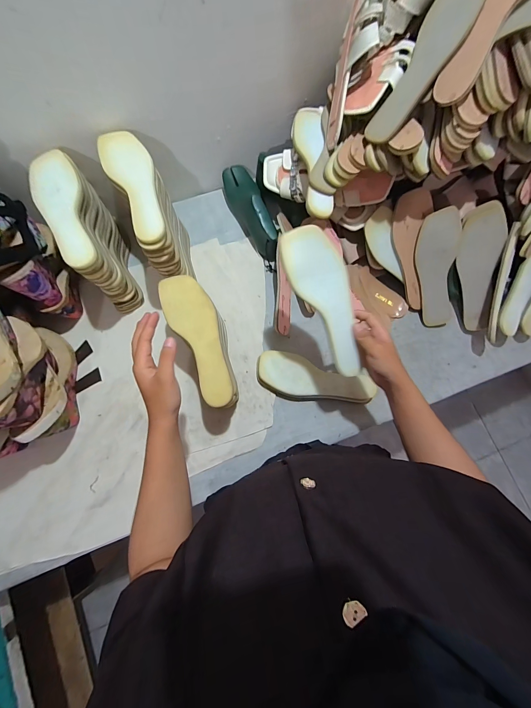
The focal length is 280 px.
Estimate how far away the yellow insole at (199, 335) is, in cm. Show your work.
Edges: (172, 276), (233, 405)
Real size ≈ 24.9 cm
Size in the image = √((233 - 172)² + (405 - 276)²) = 143 px
Depth = focal length · real size / size in the image = 280 · 24.9 / 143 = 48.8 cm
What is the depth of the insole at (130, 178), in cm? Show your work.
Edges: (109, 132), (160, 240)
Real size ≈ 21.2 cm
Size in the image = √((160 - 109)² + (240 - 132)²) = 119 px
Depth = focal length · real size / size in the image = 280 · 21.2 / 119 = 49.9 cm
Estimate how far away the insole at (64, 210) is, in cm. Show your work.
Edges: (53, 149), (78, 272)
Real size ≈ 21.6 cm
Size in the image = √((78 - 53)² + (272 - 149)²) = 126 px
Depth = focal length · real size / size in the image = 280 · 21.6 / 126 = 48.0 cm
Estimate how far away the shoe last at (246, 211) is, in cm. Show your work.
Edges: (228, 167), (273, 267)
Real size ≈ 26.3 cm
Size in the image = √((273 - 228)² + (267 - 167)²) = 110 px
Depth = focal length · real size / size in the image = 280 · 26.3 / 110 = 66.9 cm
